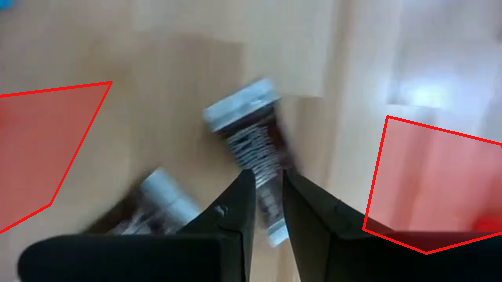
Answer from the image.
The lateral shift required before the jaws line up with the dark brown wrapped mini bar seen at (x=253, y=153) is 0.009 metres to the left.
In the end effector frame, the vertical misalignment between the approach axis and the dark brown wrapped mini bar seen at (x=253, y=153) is 0.007 metres up.
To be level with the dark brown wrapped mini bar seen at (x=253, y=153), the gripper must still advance 0.013 metres.
